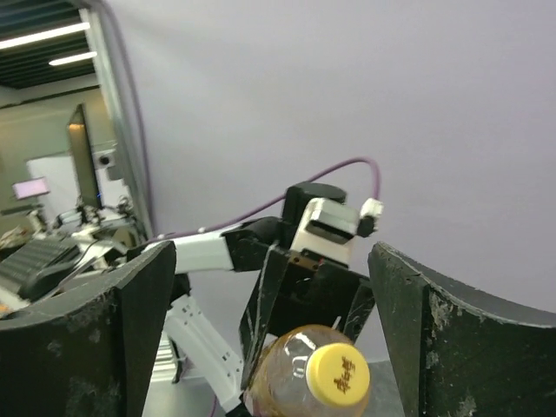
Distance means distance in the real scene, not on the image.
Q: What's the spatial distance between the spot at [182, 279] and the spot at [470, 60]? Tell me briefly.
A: roughly 72.6 cm
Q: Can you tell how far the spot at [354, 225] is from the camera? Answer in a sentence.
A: The spot at [354, 225] sits about 29.7 cm away.
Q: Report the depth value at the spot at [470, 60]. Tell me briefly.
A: Close to 70.7 cm.
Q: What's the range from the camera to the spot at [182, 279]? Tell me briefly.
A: Estimated at 59.2 cm.
